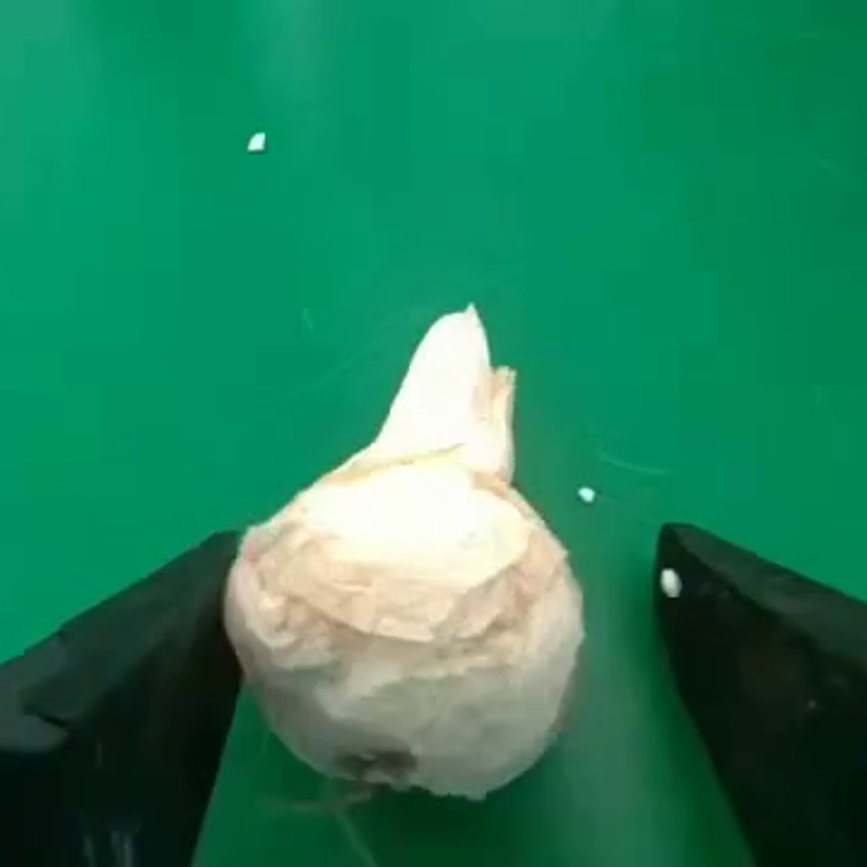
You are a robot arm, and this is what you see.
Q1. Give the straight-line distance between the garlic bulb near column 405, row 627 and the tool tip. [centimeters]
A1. Estimated at 2.3 cm.

